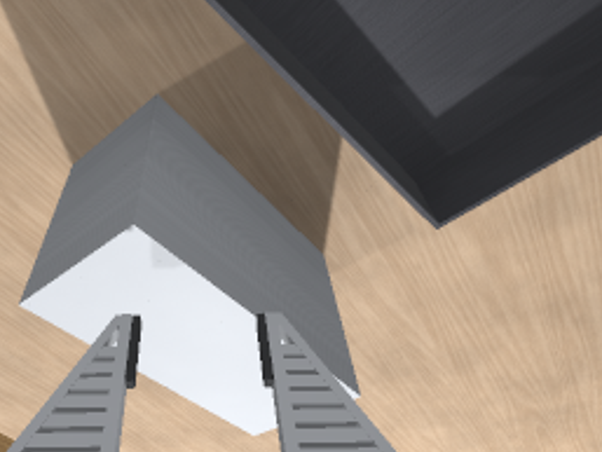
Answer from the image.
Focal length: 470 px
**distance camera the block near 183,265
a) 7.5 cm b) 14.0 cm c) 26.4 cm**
b

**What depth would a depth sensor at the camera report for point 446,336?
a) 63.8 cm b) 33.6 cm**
b

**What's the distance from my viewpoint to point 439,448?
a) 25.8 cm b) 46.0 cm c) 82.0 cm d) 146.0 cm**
b

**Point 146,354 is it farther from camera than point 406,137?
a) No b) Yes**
a

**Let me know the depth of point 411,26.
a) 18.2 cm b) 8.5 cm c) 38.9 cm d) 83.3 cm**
a

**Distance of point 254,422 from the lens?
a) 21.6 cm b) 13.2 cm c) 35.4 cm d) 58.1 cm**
a

